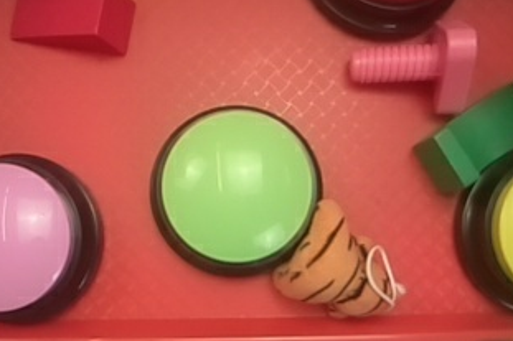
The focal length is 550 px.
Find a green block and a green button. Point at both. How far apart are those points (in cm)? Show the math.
Green block: pixel (484, 134), depth ≈ 28.0 cm
Green button: pixel (238, 185), depth ≈ 25.8 cm
Gap across the image ≈ 13.1 cm
Depth gap = 28.0 - 25.8 = 2.2 cm
Total distance = √(gap across the image² + depth gap²) = √(13.1² + 2.2²) = 13.3 cm
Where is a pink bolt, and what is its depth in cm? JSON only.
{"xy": [418, 65], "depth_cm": 27.1}
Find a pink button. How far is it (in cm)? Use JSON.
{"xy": [5, 238], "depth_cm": 25.6}
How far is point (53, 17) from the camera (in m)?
0.284
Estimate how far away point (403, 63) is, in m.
0.273
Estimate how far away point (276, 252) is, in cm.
26.4
